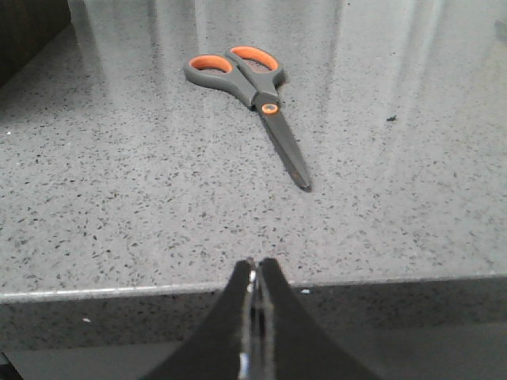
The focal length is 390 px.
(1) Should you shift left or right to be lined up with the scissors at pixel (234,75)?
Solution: Left.
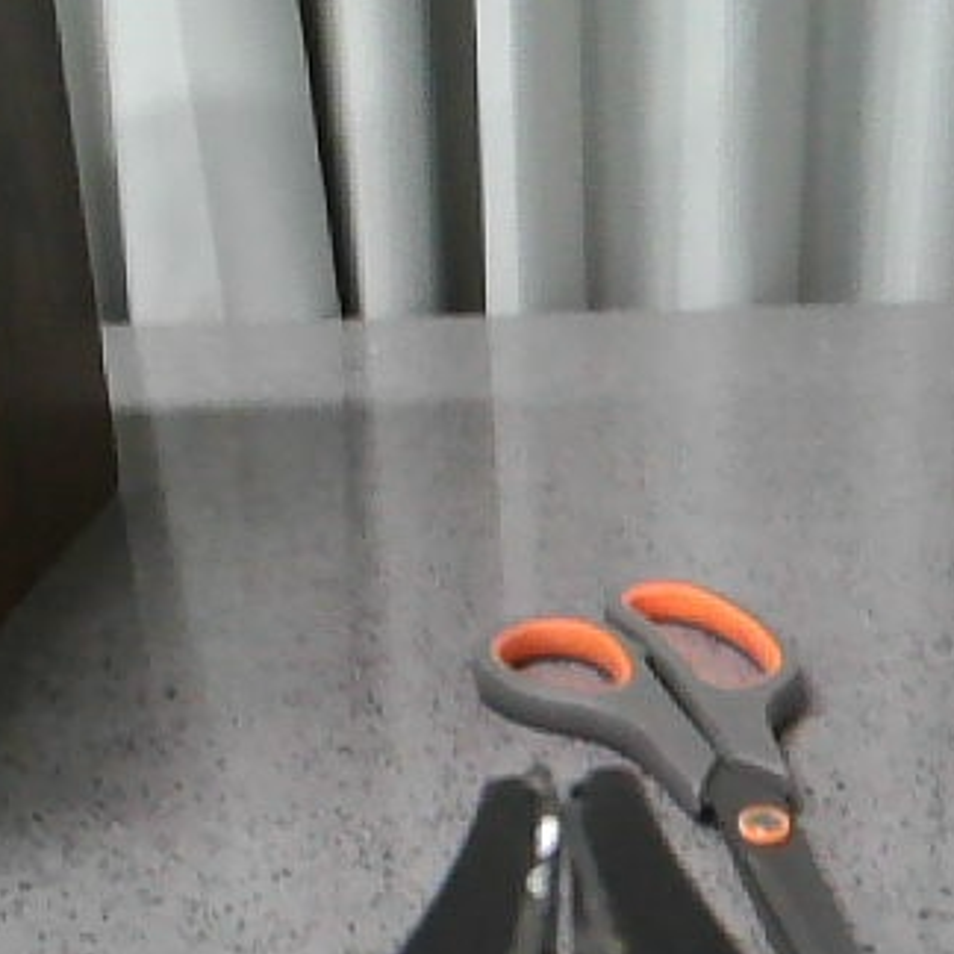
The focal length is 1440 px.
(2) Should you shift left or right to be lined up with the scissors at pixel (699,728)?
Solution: Right.
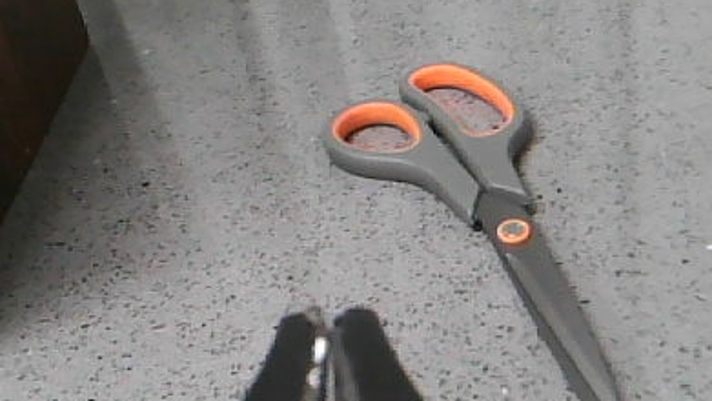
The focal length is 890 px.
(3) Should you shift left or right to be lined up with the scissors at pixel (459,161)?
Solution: Right.
